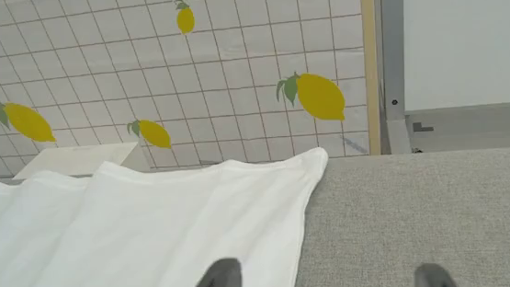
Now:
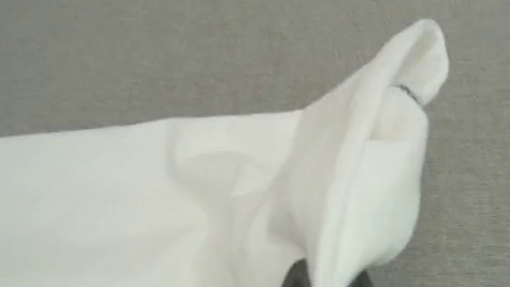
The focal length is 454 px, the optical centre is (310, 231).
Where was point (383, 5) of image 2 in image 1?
[414, 231]
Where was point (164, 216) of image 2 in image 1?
out of view
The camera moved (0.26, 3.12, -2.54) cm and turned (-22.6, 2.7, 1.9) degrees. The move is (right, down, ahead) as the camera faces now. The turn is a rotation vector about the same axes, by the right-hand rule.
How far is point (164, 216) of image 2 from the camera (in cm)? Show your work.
Match in image 1: out of view, so can't triangulate
Depth: about 19.4 cm
